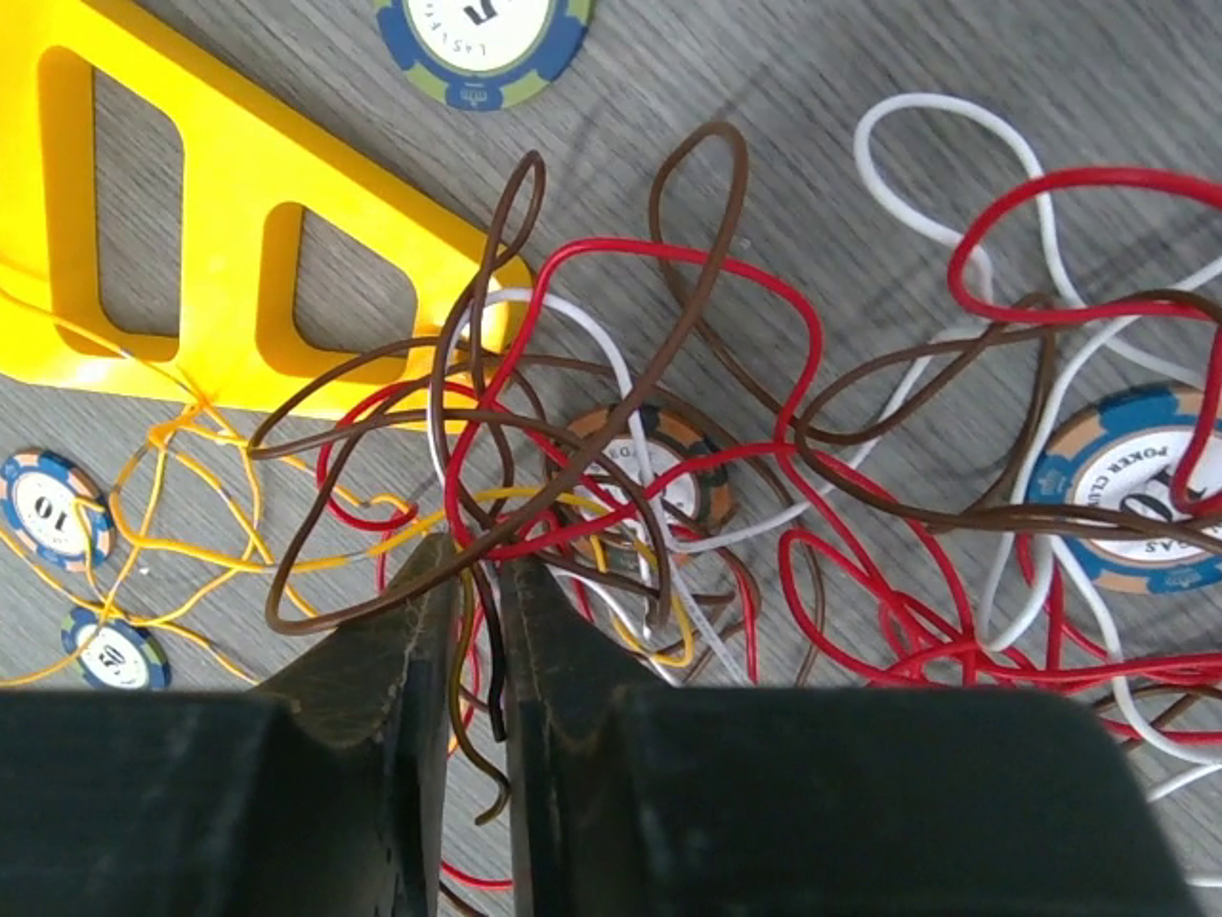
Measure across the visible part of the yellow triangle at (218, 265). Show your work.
Real size ≈ 7.0 cm
Opposite edges: (218, 62), (218, 404)
Size in the image = 404 - 62 = 342 px
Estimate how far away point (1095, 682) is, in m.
0.16
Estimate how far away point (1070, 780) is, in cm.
3.2
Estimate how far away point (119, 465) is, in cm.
22.7
